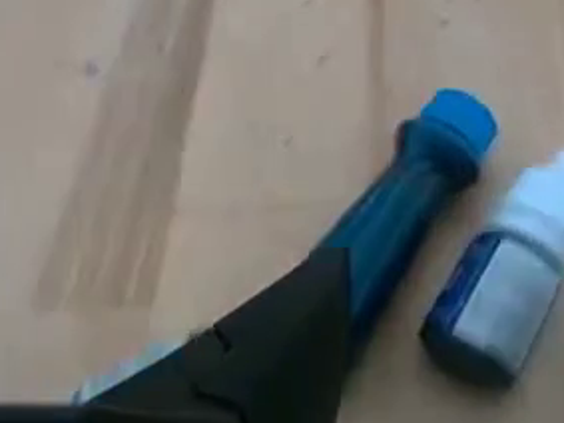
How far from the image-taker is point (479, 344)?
0.364 ft

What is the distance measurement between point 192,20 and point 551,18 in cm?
10.1

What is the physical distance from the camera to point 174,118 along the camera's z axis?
0.17 metres

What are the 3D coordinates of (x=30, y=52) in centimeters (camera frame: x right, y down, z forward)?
(-7.0, -4.6, 19.7)

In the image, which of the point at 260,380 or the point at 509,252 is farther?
the point at 509,252

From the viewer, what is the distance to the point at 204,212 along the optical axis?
0.512ft

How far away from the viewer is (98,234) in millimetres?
160

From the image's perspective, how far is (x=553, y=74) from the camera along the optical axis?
0.491ft

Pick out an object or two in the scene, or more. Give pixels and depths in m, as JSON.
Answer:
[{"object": "blue marker", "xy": [409, 192], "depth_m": 0.132}]

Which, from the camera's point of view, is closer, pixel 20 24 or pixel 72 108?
pixel 72 108

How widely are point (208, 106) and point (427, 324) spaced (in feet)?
0.28

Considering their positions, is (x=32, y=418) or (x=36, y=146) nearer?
(x=32, y=418)

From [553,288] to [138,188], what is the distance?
0.325 feet

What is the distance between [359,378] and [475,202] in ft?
0.15

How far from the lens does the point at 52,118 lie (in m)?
0.18

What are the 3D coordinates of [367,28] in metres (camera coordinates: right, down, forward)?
(0.023, -0.050, 0.172)

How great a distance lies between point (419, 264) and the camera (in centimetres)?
13.6

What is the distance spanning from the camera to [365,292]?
0.406 feet
